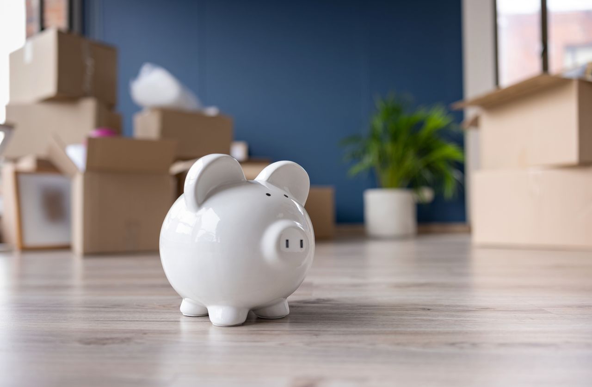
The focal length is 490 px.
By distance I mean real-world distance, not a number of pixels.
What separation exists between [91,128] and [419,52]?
7.44 feet

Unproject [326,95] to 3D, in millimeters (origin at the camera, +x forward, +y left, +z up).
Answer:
(3455, -212, 683)

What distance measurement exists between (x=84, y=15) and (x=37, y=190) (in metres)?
1.60

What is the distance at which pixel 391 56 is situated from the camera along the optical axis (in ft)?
11.4

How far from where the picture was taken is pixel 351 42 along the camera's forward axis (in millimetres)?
3463

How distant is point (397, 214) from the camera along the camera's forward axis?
3062 millimetres

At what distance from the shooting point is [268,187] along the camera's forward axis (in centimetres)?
74

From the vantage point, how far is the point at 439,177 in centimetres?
334

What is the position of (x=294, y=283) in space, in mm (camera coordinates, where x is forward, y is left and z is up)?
(726, 2, -133)

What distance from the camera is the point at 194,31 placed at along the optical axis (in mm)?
3430

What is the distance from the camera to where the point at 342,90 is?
3457 mm

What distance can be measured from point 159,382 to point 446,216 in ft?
10.4

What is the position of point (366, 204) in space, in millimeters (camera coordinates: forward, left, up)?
(3199, -454, -69)

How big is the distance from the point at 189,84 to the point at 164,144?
160 cm

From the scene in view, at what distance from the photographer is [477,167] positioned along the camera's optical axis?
3.34 metres

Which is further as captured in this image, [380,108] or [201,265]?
[380,108]

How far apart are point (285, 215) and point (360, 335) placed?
0.19 metres

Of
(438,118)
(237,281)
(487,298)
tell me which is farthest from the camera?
(438,118)

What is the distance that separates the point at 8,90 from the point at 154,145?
97 cm

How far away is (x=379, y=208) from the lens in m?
3.08

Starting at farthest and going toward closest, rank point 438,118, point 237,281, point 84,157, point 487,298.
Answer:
point 438,118
point 84,157
point 487,298
point 237,281

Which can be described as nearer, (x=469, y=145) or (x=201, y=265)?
(x=201, y=265)

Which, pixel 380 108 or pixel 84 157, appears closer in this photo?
pixel 84 157
